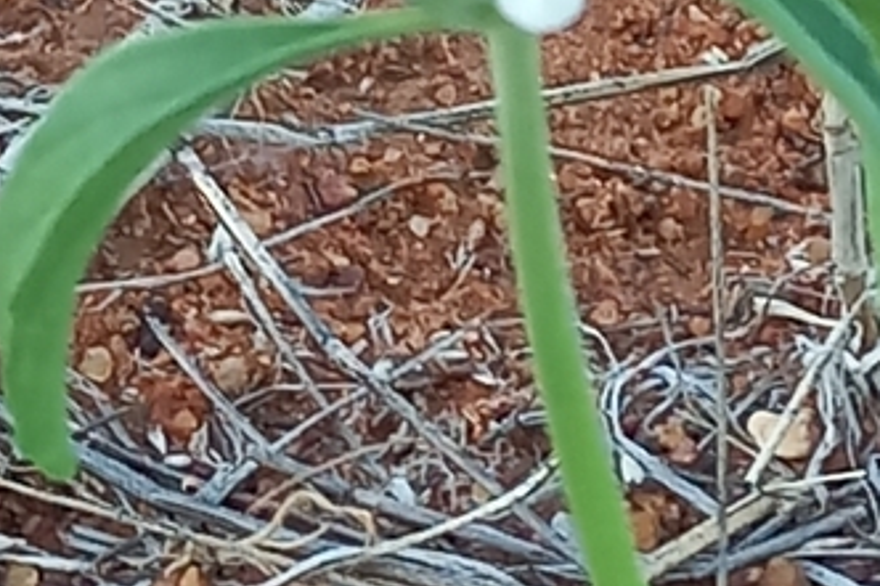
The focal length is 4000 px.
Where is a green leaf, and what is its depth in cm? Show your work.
Position in the image: (102, 181)
Edges: (1, 377), (239, 22)
Span in pixels = sqrt((239 - 1)**2 + (377 - 22)**2) = 427 px
Real span ~ 2.4 cm
Depth = focal length * real span / span in pixels = 4000 * 2.4 / 427 = 22.5 cm
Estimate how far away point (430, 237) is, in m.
0.34
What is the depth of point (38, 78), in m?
0.36
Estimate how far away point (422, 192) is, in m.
0.35
